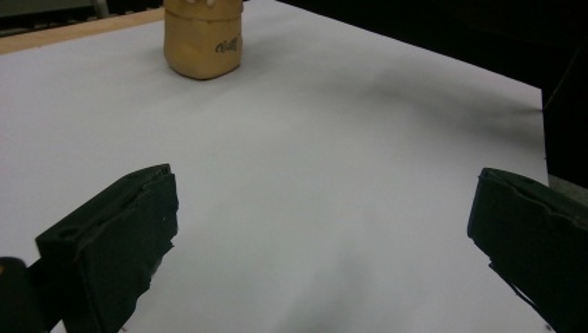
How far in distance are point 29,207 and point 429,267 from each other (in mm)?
241

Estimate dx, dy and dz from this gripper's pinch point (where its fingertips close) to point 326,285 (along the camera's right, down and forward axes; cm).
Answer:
(0.8, 5.9, 5.3)

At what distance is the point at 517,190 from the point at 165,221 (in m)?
0.092

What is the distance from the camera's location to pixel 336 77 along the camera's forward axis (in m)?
0.366

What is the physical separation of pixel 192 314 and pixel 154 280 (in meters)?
0.027

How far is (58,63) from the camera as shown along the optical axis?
299 millimetres

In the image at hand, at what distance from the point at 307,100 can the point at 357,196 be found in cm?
13.3

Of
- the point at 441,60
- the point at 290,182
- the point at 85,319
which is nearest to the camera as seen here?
the point at 85,319

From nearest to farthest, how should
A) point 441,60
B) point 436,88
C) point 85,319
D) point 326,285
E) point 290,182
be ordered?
point 85,319 → point 326,285 → point 290,182 → point 436,88 → point 441,60

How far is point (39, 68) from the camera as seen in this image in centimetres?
28.7

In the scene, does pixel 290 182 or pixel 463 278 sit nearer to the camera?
pixel 463 278

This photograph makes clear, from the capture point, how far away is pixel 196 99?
0.286 m

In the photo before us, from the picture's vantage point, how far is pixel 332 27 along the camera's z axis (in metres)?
0.505

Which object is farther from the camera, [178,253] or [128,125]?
[128,125]

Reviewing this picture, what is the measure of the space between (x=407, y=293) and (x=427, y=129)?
0.189 metres

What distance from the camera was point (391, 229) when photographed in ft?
0.660

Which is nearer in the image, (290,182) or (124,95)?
(290,182)

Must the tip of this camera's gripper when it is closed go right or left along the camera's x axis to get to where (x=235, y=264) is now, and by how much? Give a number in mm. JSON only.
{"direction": "left", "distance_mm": 43}

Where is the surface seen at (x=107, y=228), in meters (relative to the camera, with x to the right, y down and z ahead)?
(-0.037, 0.013, 0.060)

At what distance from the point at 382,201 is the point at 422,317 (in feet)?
0.267

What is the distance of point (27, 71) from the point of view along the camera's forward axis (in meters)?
0.280

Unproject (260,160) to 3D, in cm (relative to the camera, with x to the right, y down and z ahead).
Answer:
(-2.5, -0.4, 23.4)

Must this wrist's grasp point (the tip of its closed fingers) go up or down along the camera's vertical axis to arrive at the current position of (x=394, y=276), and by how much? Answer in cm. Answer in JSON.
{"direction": "down", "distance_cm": 5.8}

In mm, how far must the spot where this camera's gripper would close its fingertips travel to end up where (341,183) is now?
119

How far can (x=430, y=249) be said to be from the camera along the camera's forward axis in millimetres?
194

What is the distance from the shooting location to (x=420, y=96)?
0.357 m

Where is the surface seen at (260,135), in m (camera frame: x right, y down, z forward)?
(-0.028, -0.026, 0.257)
